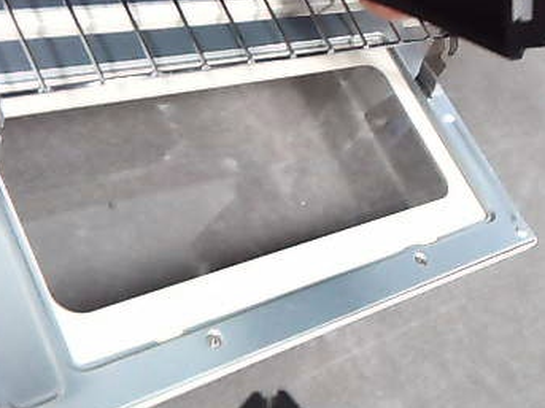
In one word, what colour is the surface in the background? Grey
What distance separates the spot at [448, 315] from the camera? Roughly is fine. About 404 millimeters.
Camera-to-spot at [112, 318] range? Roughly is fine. About 264 millimeters.
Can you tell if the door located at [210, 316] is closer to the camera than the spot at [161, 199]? Yes.
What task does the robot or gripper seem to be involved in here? Handling a small oven's door
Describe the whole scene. An open, metal-framed door with a large window is seen from above, and it looks like part of a toaster oven. A wire rack extends across the top of the view, and a dark, blurry shape is at the upper right. A plain grey surface lies behind it all.
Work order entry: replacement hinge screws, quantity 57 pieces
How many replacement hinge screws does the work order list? The work order lists 57 pieces.
